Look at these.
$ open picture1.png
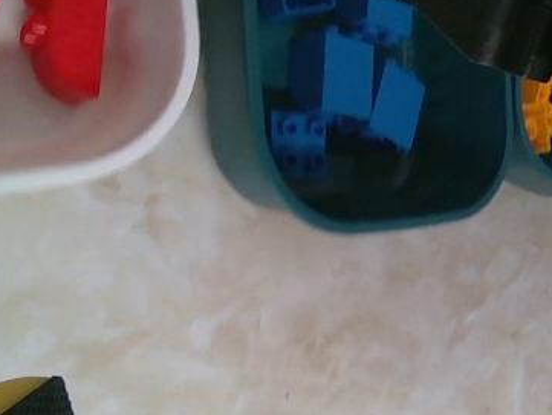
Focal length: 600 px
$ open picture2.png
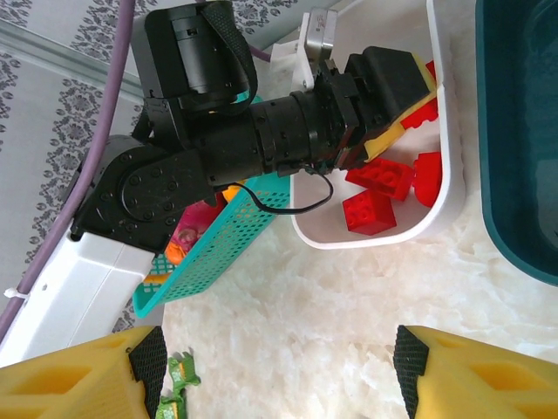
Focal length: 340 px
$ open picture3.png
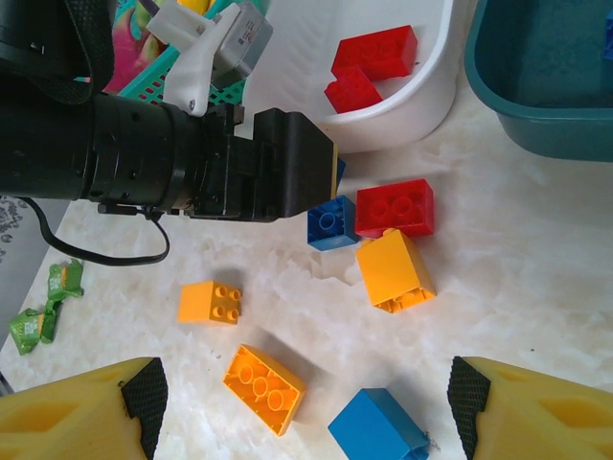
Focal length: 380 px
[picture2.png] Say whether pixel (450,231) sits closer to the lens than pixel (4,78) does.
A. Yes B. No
A

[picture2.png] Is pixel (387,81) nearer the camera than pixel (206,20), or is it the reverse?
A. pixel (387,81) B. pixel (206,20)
B

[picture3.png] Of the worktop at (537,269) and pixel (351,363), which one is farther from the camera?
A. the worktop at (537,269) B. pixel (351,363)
B

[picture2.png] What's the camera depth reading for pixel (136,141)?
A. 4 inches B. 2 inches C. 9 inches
C

